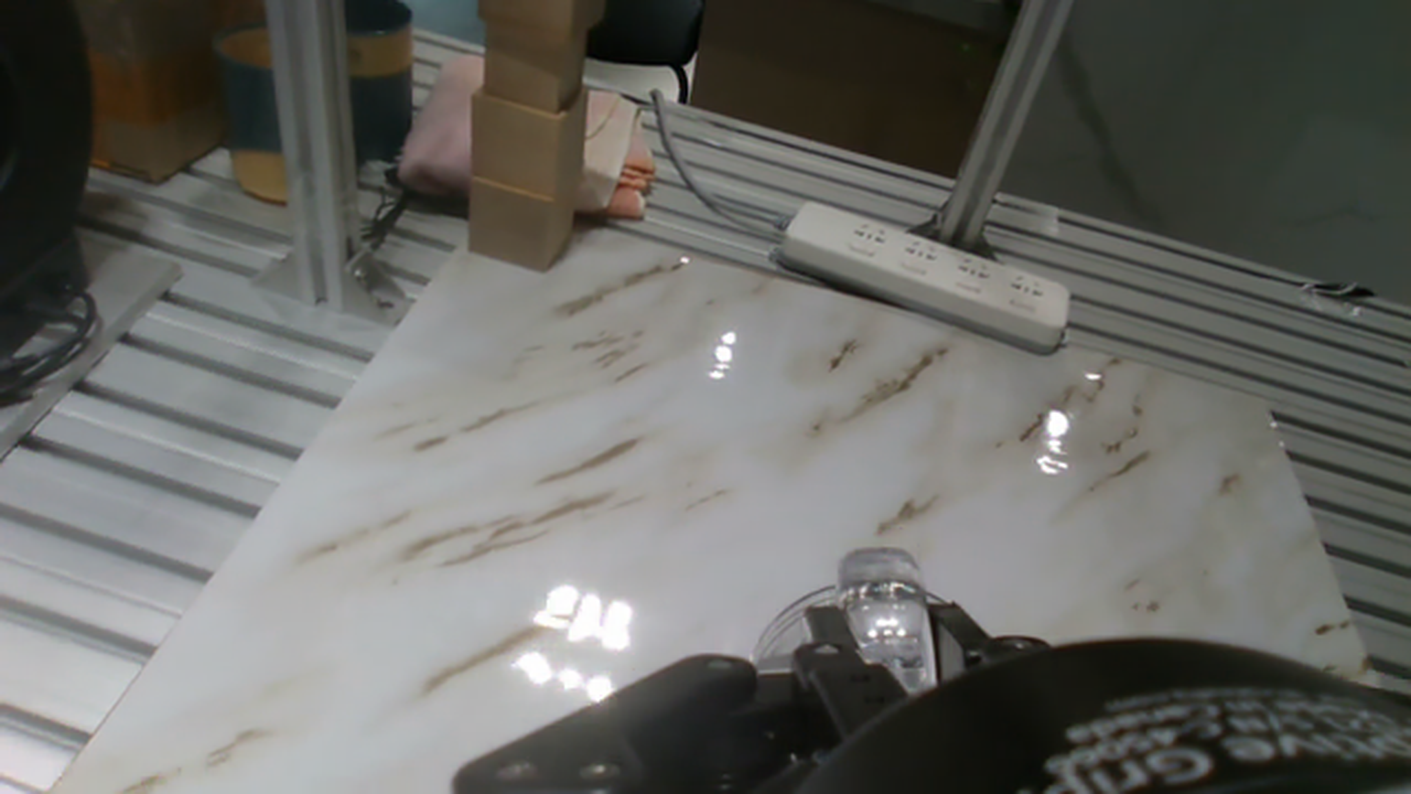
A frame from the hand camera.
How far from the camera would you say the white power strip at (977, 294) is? The white power strip at (977, 294) appears at a camera distance of 29.5 in.
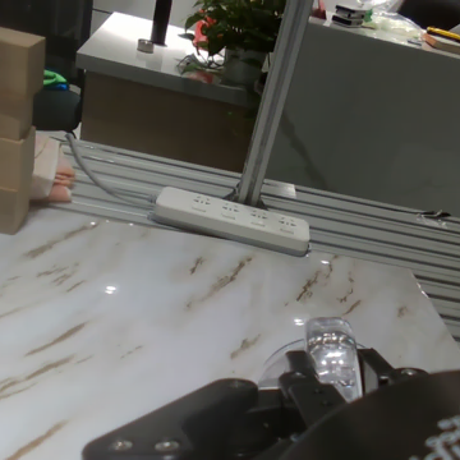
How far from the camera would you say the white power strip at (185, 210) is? The white power strip at (185, 210) appears at a camera distance of 31.7 in.
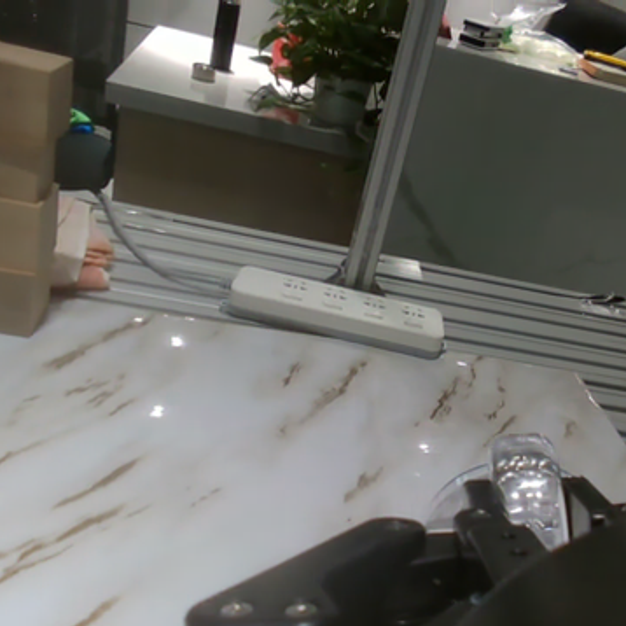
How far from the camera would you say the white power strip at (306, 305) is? The white power strip at (306, 305) appears at a camera distance of 31.4 in.
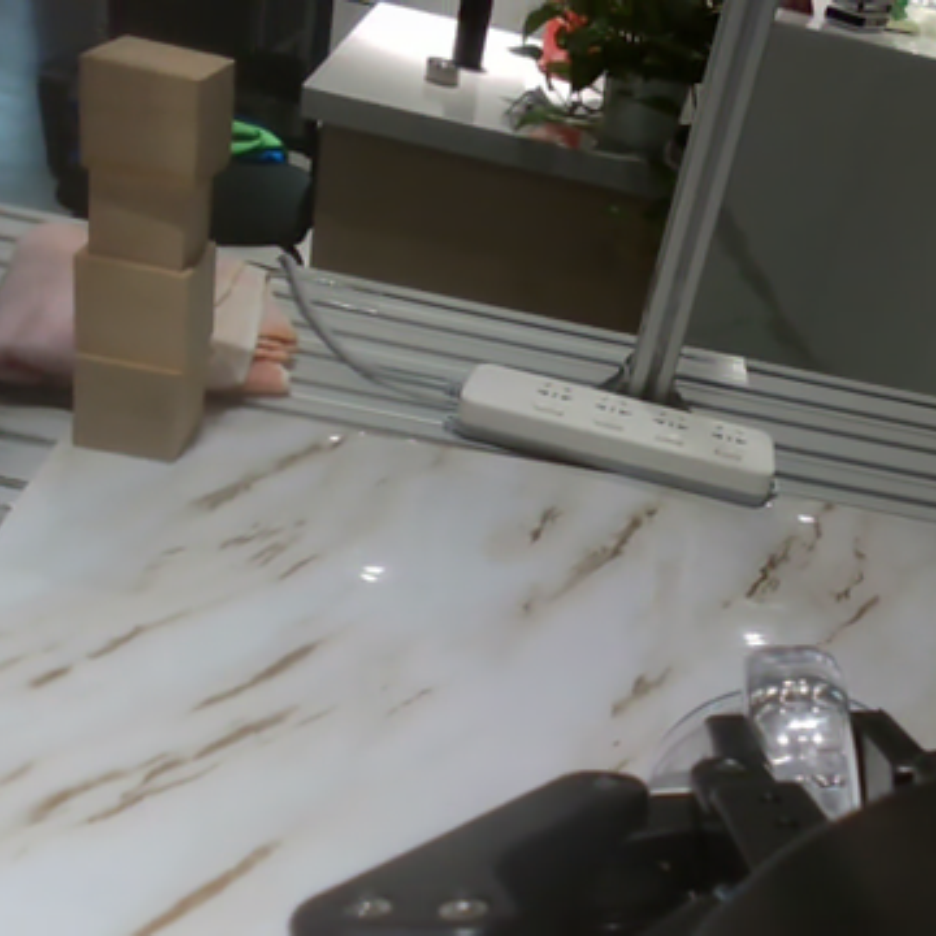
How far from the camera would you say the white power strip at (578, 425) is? The white power strip at (578, 425) appears at a camera distance of 31.5 in.
